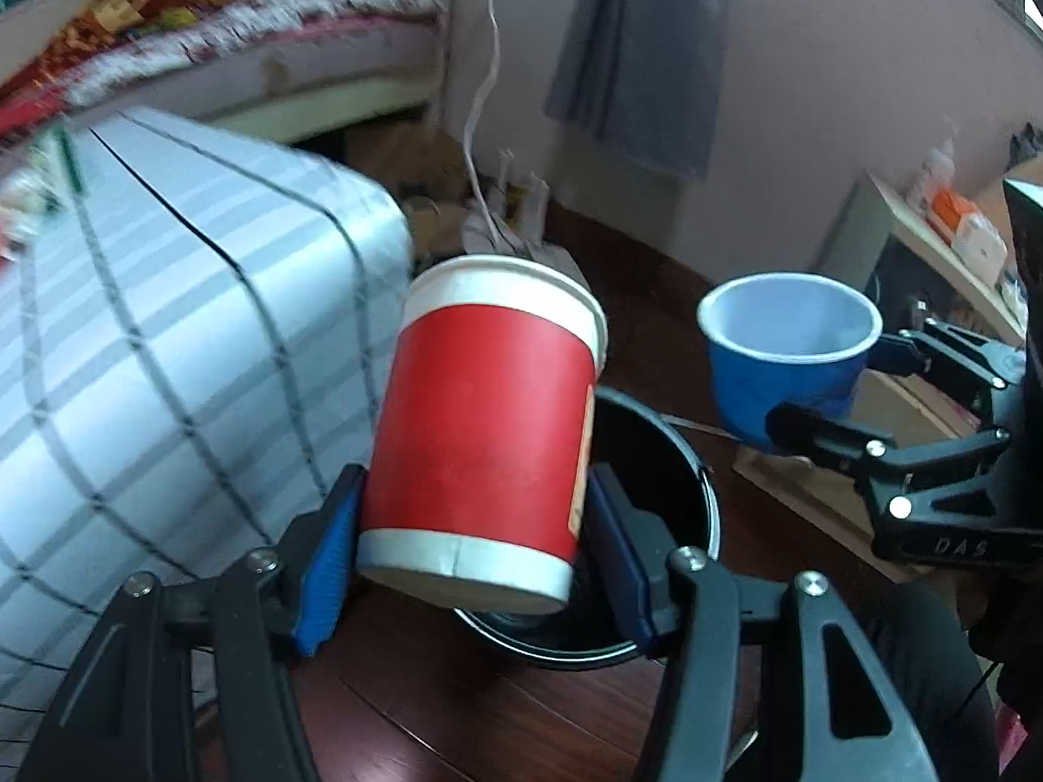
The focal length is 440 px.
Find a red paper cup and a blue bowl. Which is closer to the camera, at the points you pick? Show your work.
Red paper cup: pixel (472, 501), depth ≈ 8.5 cm
Blue bowl: pixel (787, 338), depth ≈ 16.6 cm
Compare the depths: 8.5 < 16.6
Closer: red paper cup
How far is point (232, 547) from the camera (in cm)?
18.6
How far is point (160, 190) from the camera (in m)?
0.20
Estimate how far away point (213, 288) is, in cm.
13.8
